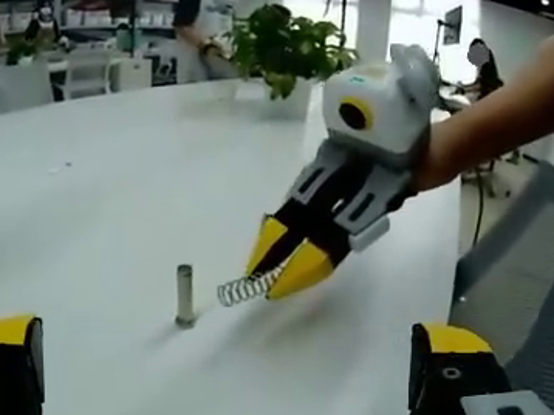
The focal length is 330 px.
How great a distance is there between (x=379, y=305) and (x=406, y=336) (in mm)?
43

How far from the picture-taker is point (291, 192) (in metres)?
0.26

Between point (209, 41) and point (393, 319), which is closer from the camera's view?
point (393, 319)

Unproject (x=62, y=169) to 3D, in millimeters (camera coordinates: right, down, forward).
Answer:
(-353, -56, 457)

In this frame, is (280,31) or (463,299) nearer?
(463,299)

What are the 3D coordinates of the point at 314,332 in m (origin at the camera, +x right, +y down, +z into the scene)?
(0.033, 0.103, 0.256)

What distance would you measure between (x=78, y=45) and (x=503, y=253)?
541.4cm

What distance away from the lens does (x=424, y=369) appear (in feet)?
0.27

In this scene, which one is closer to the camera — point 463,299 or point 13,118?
point 463,299

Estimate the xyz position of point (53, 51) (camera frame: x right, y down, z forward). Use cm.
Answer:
(-237.0, -163.6, 261.7)

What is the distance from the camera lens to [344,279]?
32.2cm

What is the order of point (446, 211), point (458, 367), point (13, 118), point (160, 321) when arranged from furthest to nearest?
point (13, 118) → point (446, 211) → point (160, 321) → point (458, 367)

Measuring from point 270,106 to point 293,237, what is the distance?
743 millimetres

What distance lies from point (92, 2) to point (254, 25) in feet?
15.61

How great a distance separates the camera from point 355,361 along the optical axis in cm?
23.1

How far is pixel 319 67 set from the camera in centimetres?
87.4

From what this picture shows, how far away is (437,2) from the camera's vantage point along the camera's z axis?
3.98 m

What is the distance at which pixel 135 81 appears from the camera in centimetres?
281.3

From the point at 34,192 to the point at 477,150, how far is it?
541 millimetres

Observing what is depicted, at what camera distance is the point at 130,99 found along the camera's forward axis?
3.277 feet

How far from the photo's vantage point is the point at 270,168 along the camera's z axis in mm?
560

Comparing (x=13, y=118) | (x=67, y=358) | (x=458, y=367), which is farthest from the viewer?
(x=13, y=118)

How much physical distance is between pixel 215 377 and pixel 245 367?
0.074ft
